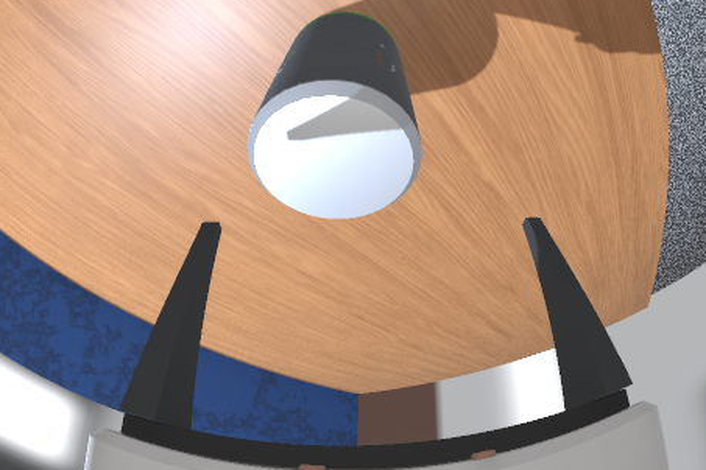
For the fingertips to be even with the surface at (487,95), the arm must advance 6 inches.
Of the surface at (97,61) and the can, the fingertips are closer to the can.
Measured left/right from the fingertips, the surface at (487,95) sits 4 inches to the right.
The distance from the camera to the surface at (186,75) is 9 inches.
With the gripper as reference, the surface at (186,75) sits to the left.
